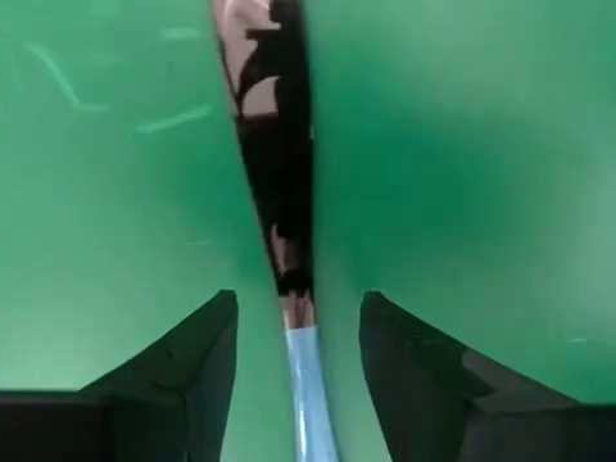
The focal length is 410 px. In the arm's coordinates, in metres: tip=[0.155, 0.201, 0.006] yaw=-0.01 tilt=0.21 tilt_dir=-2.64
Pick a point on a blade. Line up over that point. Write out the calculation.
Blade: pixel (271, 154)
Spot straight below the gripper: (300, 291)
Error right in the picture ≈ -0.009 m
Error up in the picture ≈ 0.037 m
Picture right, in the arm's axes = (cos(yaw), sin(yaw)) = (cos(-0.01), sin(-0.01)) = (1.000, -0.010)
Picture up, in the arm's axes = (-sin(yaw), cos(yaw)) = (0.010, 1.000)
Move = error right × picture right + error up × picture up = -0.009 × (1.000, -0.010) + 0.037 × (0.010, 1.000) = (-0.009, 0.037) m
Goal = tip + move = (0.155, 0.201) + (-0.009, 0.037) = (0.146, 0.238) m
Length of the move = √((-0.009)² + 0.037²) = 0.038 m
Lined up already (within 0.02 m)? 0.038 ≥ 0.02, so no
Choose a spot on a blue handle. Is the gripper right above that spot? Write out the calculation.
Blue handle: pixel (303, 386)
Spot straight below the gripper: (300, 291)
Error right in the picture ≈ 0.002 m
Error up in the picture ≈ -0.035 m
Picture right, in the arm's axes = (cos(yaw), sin(yaw)) = (cos(-0.01), sin(-0.01)) = (1.000, -0.010)
Picture up, in the arm's axes = (-sin(yaw), cos(yaw)) = (0.010, 1.000)
Move = error right × picture right + error up × picture up = 0.002 × (1.000, -0.010) + (-0.035) × (0.010, 1.000) = (0.002, -0.035) m
Goal = tip + move = (0.155, 0.201) + (0.002, -0.035) = (0.157, 0.166) m
Length of the move = √(0.002² + (-0.035)²) = 0.035 m
Lined up (within 0.02 m)? 0.035 ≥ 0.02, so no
